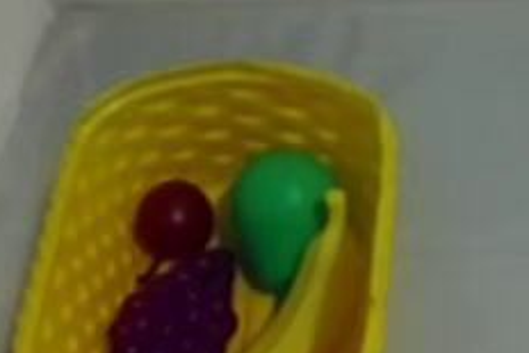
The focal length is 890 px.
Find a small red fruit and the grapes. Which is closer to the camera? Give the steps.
Small red fruit: pixel (174, 212), depth ≈ 52.7 cm
Grapes: pixel (169, 347), depth ≈ 46.9 cm
Compare the depths: 46.9 < 52.7
Closer: grapes
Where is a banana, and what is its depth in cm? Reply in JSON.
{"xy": [272, 347], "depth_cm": 47.2}
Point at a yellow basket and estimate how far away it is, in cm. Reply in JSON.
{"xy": [78, 276], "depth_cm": 47.0}
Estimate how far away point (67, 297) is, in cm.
45.9
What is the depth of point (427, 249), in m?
0.560
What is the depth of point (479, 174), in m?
0.587
